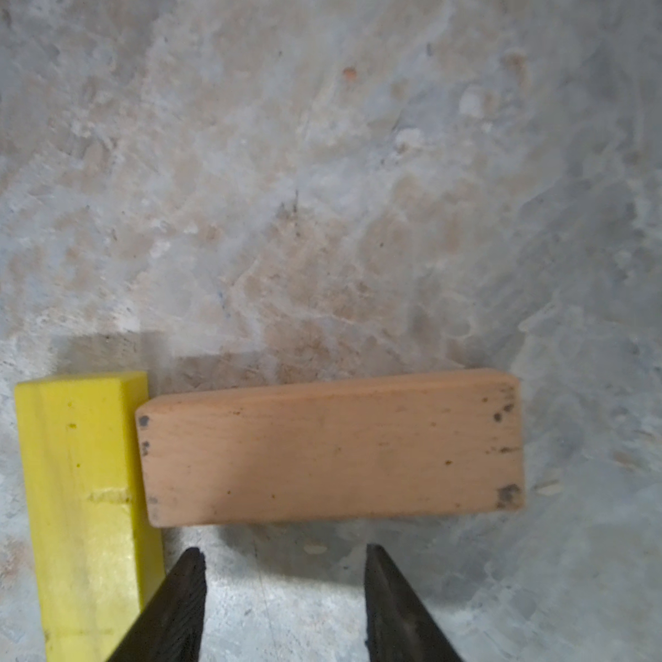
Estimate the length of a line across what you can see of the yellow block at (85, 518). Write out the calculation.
Physical size ≈ 3.1 cm
Edges: (30, 524), (145, 513)
Apparent size = √((145 - 30)² + (524 - 513)²) = 116 px
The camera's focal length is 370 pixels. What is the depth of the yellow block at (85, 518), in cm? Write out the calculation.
Depth = focal length × physical size / apparent size = 370 × 3.1 / 116 = 9.9 cm
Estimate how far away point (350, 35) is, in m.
0.094
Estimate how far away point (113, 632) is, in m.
0.098
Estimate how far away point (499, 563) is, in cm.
10.1
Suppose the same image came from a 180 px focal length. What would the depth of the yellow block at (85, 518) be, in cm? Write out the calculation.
Depth = focal length × physical size / apparent size = 180 × 3.1 / 116 = 4.8 cm
